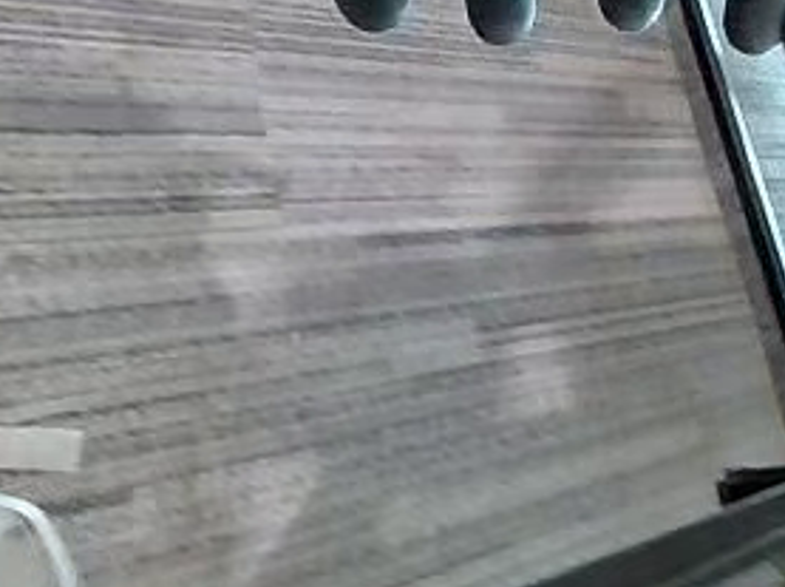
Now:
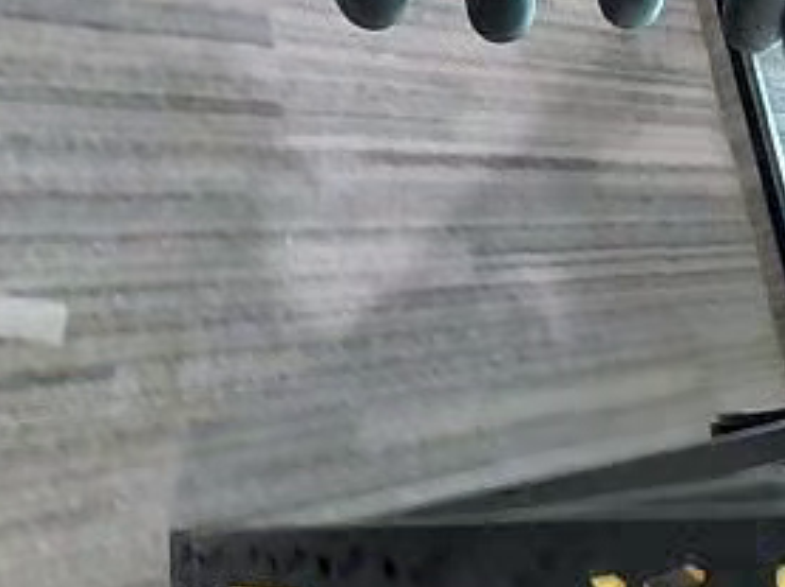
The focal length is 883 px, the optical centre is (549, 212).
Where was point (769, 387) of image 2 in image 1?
[769, 436]
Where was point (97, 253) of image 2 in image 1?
[107, 371]
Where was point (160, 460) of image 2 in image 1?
[184, 581]
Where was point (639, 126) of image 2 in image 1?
[627, 182]
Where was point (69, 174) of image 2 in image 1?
[73, 290]
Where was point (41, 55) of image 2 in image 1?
[37, 167]
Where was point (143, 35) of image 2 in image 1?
[138, 136]
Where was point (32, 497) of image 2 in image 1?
out of view
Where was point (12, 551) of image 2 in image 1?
out of view
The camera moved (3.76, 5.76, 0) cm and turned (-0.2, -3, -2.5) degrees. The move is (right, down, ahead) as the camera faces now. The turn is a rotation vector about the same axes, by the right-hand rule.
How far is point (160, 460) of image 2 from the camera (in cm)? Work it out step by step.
Same point in image 1: (184, 581)
Lens distortion: small
Without the rotation = (184, 581) rotated by (0.2, 3, 2.5) degrees = (222, 555)
Parallax in y = 555 − 460 = 95 px
Pixels from centre = 555 − 212 = 343 px
Depth = (focal length × move down − pixels from centre × move ahead) / parallax = (883 × 5.76 − 343 × 0) / 95 = (5086.08 − 0) / 95 = 5086.08 / 95 = 53.5 cm
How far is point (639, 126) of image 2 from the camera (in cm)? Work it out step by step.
Same point in image 1: (627, 182)
Lens distortion: small
Without the rotation = (627, 182) rotated by (0.2, 3, 2.5) degrees = (675, 183)
Parallax in y = 183 − 126 = 57 px
Pixels from centre = 183 − 212 = -29 px
Depth = (focal length × move down − pixels from centre × move ahead) / parallax = (883 × 5.76 − (-29) × 0) / 57 = (5086.08 − 0) / 57 = 5086.08 / 57 = 89.2 cm
